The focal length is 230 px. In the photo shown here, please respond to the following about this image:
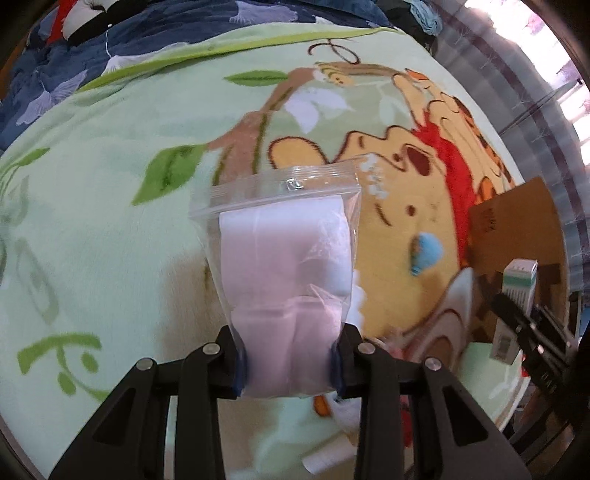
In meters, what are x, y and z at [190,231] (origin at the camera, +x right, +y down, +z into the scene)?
(-0.085, -0.014, 0.179)

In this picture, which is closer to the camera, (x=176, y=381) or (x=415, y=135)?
(x=176, y=381)

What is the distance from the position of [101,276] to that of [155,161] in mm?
125

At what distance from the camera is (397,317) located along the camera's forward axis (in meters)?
0.215

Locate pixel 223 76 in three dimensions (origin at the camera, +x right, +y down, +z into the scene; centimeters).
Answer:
(-9.2, -23.7, 24.0)

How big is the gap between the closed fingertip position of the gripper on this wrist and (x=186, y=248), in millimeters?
103

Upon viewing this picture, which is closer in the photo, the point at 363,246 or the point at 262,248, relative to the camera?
the point at 262,248

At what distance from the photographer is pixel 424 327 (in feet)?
0.728

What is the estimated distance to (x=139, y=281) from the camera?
0.533 ft

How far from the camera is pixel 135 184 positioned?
179 mm

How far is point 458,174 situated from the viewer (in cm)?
30.6

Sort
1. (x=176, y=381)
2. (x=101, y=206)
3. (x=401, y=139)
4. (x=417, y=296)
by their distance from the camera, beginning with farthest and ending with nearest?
(x=401, y=139) → (x=417, y=296) → (x=101, y=206) → (x=176, y=381)

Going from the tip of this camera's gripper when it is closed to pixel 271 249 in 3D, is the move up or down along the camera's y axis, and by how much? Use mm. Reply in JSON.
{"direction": "up", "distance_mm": 34}

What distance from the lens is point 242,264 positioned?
81mm

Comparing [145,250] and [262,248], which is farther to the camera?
[145,250]

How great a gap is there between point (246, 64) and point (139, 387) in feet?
1.236

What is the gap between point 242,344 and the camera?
0.252 feet

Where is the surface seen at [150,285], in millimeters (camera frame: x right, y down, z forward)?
(-118, 31, 164)

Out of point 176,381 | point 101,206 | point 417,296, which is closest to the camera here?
point 176,381

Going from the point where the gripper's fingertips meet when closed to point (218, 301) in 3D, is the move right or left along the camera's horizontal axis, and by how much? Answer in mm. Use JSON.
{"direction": "left", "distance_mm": 59}

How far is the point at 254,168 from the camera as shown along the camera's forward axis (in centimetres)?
20.3

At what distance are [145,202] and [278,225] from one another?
16.2 centimetres

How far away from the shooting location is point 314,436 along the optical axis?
0.171 m

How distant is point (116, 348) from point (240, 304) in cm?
16.6

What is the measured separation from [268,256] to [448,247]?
0.283 metres

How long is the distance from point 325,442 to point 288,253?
22.5 centimetres

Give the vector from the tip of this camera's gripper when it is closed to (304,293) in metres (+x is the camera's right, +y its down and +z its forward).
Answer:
(0.005, -0.018, -0.050)
